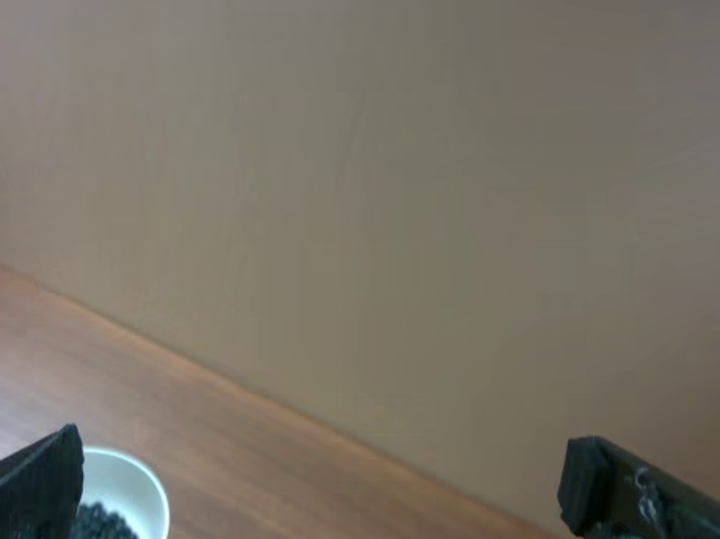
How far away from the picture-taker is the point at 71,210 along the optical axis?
74.9 cm

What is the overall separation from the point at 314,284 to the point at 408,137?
0.220 metres

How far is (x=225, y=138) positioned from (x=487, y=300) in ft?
1.183

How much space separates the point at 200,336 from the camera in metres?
0.752

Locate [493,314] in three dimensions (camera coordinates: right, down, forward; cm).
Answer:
(14.7, 5.0, 57.3)

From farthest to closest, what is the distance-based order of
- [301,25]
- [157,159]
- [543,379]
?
[157,159] > [543,379] > [301,25]

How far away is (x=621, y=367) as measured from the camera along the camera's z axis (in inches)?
21.46

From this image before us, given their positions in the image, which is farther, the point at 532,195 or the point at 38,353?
the point at 38,353

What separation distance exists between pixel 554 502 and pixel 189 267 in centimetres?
56.8

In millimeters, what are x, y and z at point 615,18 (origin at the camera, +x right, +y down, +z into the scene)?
(211, -209, 433)

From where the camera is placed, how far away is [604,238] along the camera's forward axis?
503mm

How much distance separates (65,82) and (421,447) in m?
0.686

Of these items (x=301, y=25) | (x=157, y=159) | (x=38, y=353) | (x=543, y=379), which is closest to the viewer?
(x=301, y=25)

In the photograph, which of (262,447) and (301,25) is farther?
(262,447)

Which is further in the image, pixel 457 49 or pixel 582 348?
pixel 582 348

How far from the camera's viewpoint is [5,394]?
2.061ft

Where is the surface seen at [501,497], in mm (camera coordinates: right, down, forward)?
(183, 297, 667)

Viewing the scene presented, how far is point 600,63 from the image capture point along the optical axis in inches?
17.66

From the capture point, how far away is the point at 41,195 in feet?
2.493

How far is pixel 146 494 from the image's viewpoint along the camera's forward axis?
47.4cm

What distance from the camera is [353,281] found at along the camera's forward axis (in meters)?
0.621

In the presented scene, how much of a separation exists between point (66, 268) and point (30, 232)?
0.085 metres

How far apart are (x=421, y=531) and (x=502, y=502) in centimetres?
12.5
